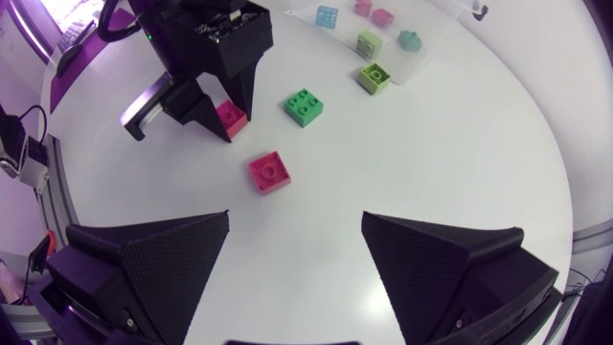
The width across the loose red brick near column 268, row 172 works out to 3 centimetres.
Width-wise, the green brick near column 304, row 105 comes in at 4 centimetres.
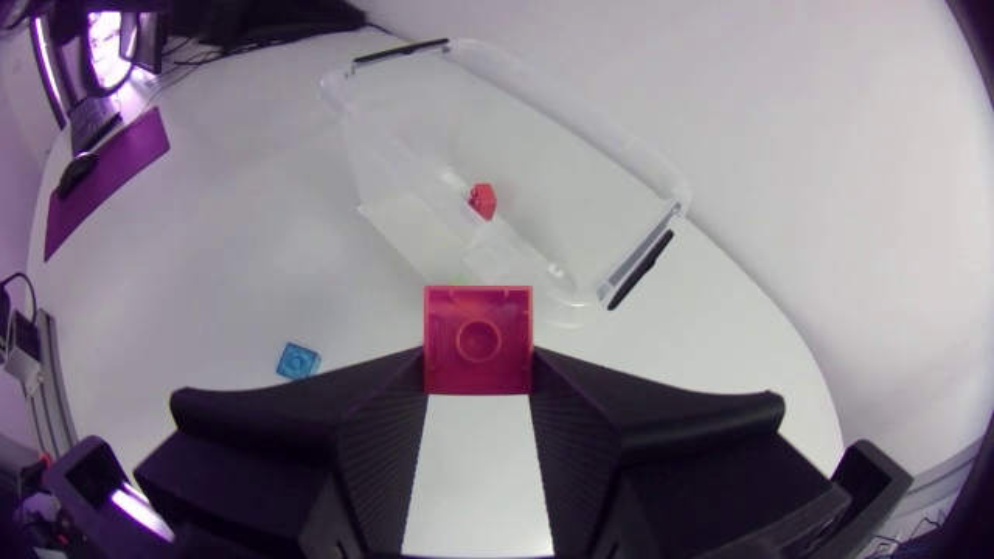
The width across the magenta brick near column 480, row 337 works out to 3 centimetres.
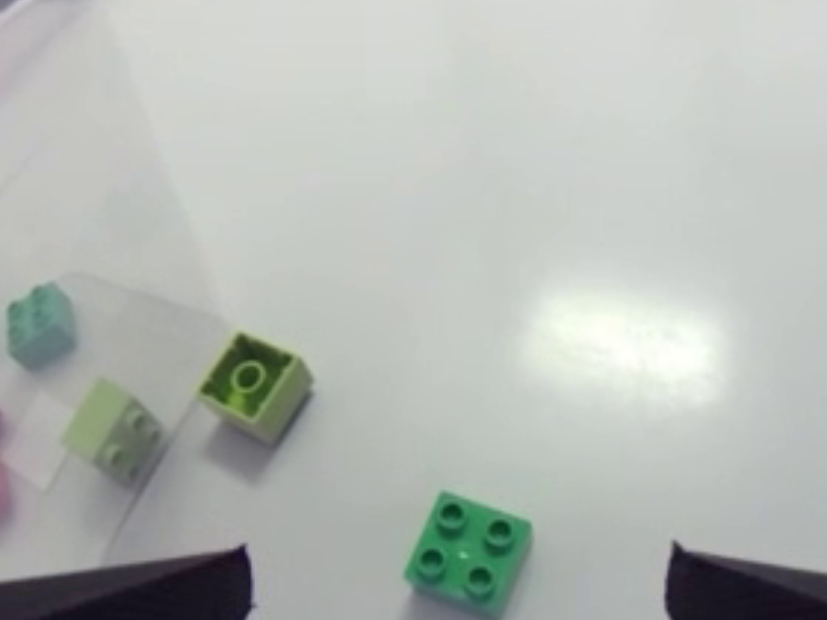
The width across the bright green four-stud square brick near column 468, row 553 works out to 3 centimetres.
